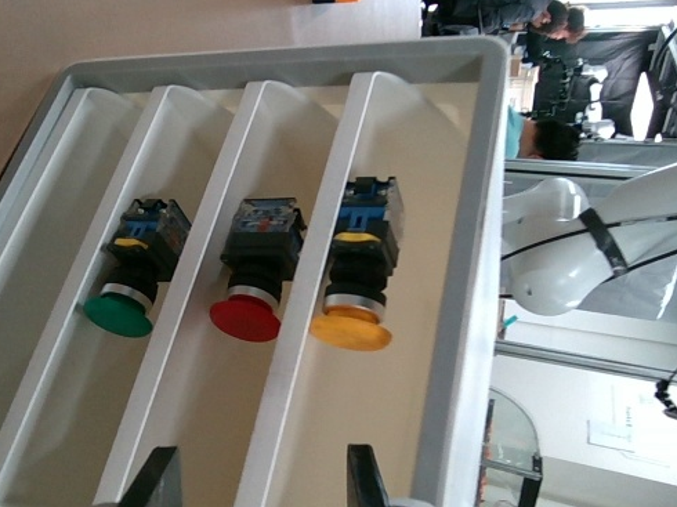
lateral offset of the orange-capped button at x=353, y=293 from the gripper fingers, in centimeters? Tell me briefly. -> Estimate: 3.4 cm to the right.
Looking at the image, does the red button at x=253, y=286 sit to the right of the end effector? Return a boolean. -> False
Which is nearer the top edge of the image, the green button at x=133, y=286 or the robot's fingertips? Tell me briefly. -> The green button at x=133, y=286 is nearer the top of the image than the robot's fingertips.
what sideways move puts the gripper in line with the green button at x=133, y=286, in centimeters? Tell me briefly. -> I'd say 8.1 cm to the left.
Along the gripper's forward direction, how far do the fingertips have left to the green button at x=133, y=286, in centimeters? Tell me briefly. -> Approximately 13.4 cm.
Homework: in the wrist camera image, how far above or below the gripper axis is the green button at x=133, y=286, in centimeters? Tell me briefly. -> Move 4.2 cm up.
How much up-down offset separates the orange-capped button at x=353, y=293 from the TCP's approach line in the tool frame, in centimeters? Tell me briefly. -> Estimate: 4.6 cm up.
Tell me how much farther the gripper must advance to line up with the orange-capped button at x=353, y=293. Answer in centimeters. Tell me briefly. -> Something like 7.9 cm.
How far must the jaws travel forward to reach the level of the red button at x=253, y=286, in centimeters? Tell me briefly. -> Around 11.6 cm forward.
